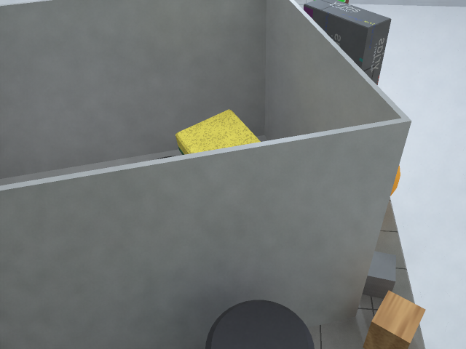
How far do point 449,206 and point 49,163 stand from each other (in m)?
1.537

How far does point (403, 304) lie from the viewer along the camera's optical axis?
0.356 m

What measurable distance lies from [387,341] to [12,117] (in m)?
0.472

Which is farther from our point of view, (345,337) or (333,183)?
(345,337)

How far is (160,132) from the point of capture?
572 mm

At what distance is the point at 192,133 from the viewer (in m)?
0.423

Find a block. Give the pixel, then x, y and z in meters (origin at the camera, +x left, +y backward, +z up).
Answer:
[381, 275], at (-0.138, -0.394, -0.094)

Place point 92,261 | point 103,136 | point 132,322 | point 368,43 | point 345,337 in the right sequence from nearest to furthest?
point 92,261, point 132,322, point 345,337, point 368,43, point 103,136

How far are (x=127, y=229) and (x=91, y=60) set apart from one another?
299 millimetres

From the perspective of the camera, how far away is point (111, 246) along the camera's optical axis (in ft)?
0.870

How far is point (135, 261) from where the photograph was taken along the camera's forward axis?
0.279 m

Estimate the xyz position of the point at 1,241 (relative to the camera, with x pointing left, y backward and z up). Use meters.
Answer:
(0.132, -0.243, -0.038)

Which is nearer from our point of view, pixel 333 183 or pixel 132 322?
pixel 333 183

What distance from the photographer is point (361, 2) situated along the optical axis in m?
3.263

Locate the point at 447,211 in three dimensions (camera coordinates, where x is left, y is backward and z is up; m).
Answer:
(-0.821, -1.627, -0.141)

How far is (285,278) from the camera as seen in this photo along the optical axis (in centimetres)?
33.0

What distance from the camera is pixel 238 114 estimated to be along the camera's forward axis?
1.905 ft

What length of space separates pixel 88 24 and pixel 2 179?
0.809 ft
